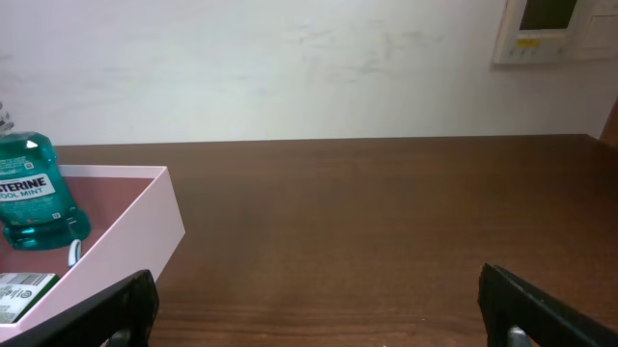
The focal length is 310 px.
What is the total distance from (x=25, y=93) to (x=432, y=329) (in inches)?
30.07

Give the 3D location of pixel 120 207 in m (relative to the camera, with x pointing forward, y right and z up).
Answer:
(0.372, -0.222, -0.042)

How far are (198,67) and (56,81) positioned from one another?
267 millimetres

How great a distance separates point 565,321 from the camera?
0.206 ft

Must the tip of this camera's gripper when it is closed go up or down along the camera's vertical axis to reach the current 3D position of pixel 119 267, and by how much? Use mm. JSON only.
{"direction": "down", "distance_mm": 45}

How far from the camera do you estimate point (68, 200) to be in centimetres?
35.4

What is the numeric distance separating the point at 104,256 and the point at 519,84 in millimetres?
688

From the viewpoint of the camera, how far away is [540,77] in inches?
22.48

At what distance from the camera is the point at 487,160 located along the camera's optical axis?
0.535 metres

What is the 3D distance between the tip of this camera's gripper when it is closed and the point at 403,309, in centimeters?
22.6

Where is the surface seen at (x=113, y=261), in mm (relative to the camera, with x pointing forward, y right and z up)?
(253, -157, -73)

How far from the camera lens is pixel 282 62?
55.8 cm

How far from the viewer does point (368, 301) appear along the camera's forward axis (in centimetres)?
29.1

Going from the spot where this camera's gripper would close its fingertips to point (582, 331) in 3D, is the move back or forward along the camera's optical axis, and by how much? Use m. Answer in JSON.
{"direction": "back", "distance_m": 0.035}

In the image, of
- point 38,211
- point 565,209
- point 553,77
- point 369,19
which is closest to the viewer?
point 38,211

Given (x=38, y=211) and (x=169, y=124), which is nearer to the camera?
(x=38, y=211)

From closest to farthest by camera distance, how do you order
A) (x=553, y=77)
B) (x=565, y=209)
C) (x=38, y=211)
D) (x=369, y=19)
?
(x=38, y=211) < (x=565, y=209) < (x=369, y=19) < (x=553, y=77)

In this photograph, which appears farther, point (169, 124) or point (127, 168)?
point (169, 124)

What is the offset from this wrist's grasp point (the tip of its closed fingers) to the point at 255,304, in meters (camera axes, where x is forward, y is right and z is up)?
(0.195, -0.047, -0.088)

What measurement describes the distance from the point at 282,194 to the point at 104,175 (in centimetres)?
22.1

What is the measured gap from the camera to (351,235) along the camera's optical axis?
0.373 m

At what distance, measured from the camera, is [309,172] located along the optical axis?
0.511 metres

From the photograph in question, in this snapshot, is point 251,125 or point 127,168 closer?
point 127,168

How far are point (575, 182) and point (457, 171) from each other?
6.58 inches

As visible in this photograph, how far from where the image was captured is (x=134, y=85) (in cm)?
57.6

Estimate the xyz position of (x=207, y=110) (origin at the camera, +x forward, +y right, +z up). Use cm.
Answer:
(60.1, -19.0, 11.9)

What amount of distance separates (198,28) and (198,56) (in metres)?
0.046
